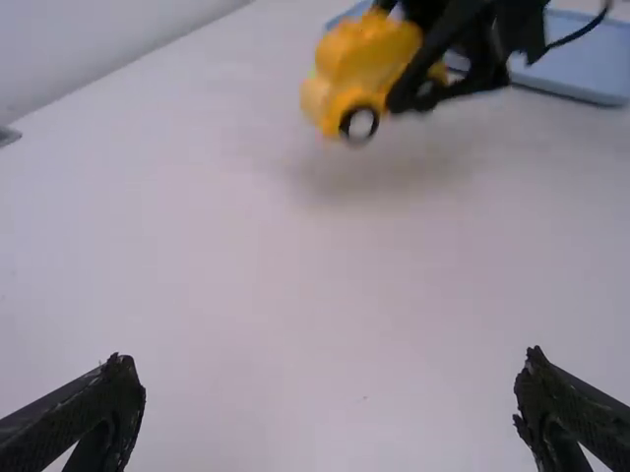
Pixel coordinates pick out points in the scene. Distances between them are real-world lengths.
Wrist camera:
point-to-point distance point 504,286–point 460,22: 16.2cm.
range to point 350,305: 23.1cm.
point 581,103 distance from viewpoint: 40.8cm.
